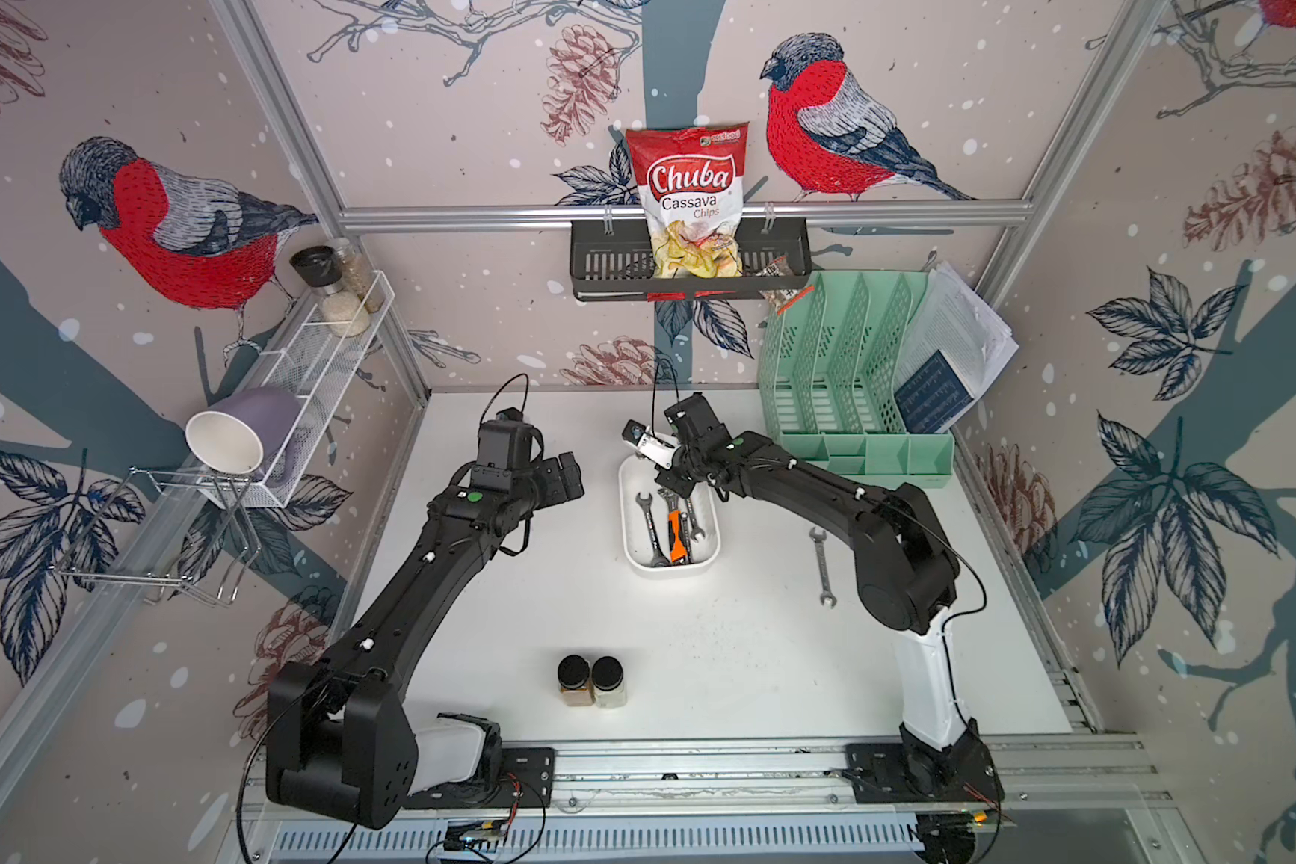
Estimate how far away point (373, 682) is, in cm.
41.4
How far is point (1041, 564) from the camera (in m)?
0.96
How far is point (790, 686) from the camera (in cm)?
83.3
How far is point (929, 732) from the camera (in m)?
0.64
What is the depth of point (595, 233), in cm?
95.3
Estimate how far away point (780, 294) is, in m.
0.91
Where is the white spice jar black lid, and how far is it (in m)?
(609, 689), 0.738 m
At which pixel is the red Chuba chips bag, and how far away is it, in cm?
(695, 220), 85.8 cm
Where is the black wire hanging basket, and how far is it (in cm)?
(611, 260), 96.4 cm
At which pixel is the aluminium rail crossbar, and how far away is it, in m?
(930, 215), 0.954 m
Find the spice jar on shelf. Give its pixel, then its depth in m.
(345, 315), 0.845 m
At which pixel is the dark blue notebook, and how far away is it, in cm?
(934, 392), 104.1 cm
